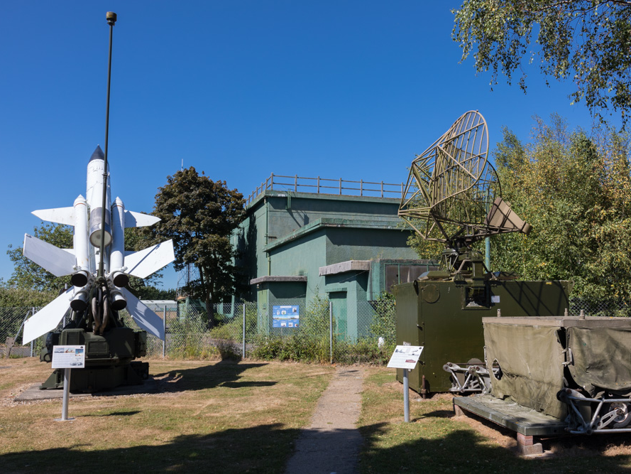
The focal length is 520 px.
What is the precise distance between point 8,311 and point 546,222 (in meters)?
22.2

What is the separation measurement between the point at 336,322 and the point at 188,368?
20.0ft

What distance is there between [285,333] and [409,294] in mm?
9238

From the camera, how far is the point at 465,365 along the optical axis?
35.0 ft

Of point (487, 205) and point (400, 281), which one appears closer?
point (487, 205)

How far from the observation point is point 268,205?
1263 inches

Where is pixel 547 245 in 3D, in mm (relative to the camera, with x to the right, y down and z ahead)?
(6408, 236, 14410)

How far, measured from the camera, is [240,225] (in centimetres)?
3795

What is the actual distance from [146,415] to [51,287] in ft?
116

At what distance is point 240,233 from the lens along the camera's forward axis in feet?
125

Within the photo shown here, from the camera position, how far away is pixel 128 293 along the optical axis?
14231 mm

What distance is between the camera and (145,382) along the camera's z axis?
1446 centimetres

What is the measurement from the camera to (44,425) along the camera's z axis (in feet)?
31.5

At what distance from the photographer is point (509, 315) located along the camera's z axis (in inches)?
435

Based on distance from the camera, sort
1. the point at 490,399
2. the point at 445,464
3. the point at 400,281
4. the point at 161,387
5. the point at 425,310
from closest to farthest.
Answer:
the point at 445,464 < the point at 490,399 < the point at 425,310 < the point at 161,387 < the point at 400,281

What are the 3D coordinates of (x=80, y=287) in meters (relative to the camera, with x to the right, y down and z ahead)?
(-5.67, 1.22, 12.75)

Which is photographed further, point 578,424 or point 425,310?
point 425,310

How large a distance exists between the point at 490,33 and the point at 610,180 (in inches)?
242

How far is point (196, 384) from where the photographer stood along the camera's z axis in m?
14.4

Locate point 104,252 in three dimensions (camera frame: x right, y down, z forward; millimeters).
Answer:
(-5714, 424, 14310)

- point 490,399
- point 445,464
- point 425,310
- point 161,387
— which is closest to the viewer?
point 445,464

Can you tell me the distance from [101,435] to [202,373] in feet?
25.6

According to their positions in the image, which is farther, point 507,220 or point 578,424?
point 507,220
